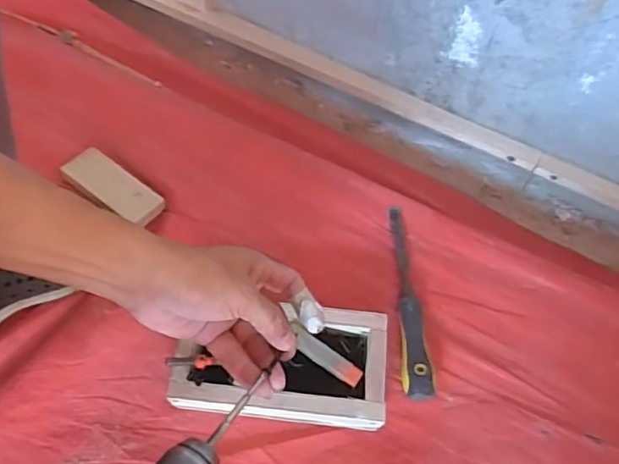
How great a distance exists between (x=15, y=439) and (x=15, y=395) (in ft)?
0.14

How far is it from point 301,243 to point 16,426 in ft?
1.17

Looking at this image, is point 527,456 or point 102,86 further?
point 102,86

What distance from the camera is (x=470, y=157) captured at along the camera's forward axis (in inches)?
31.85

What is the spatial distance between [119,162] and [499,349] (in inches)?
20.08

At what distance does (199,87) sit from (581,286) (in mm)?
582

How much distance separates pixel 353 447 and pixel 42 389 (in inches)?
12.71

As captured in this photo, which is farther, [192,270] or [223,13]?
[223,13]

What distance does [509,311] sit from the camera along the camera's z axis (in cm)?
64.8

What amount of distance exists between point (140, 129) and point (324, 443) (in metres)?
0.45

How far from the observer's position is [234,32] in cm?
84.7

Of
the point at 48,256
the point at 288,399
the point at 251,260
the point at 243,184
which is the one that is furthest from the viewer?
the point at 243,184

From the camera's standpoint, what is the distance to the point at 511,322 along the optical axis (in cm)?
64.1

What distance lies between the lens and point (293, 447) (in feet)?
1.87

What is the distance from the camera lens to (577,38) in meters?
0.59

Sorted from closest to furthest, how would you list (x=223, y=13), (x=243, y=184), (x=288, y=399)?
(x=288, y=399) → (x=243, y=184) → (x=223, y=13)

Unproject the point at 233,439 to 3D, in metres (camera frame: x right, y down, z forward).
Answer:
(-0.078, 0.212, 0.579)

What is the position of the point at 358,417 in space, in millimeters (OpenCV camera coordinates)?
(47, 178, 544)

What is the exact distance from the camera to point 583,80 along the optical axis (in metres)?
0.63

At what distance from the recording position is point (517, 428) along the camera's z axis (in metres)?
0.58

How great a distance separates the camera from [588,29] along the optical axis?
0.58 meters

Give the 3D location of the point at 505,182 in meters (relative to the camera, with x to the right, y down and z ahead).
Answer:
(0.275, -0.070, 0.800)

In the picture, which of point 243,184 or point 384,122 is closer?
point 243,184
